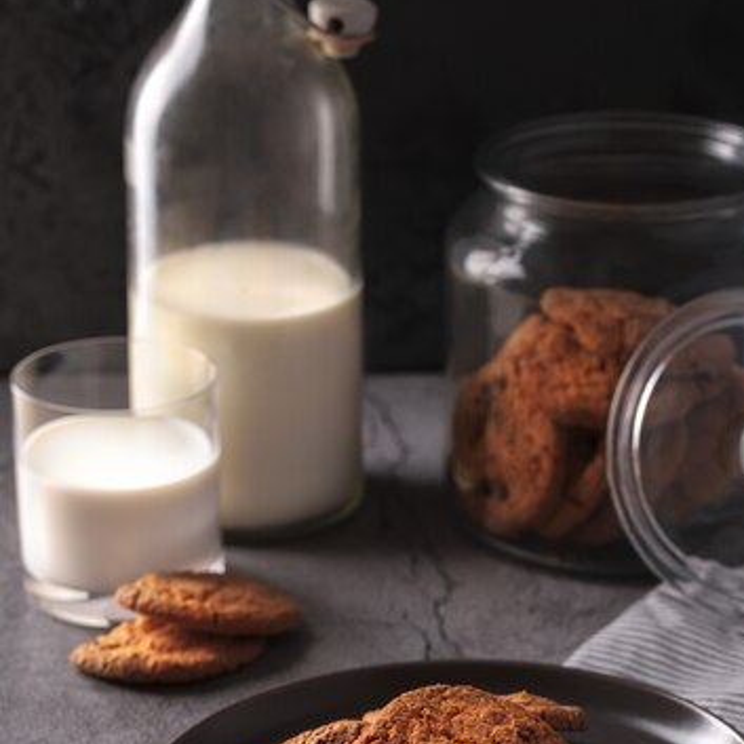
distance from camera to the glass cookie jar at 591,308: 149 cm.
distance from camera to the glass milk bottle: 154 cm.
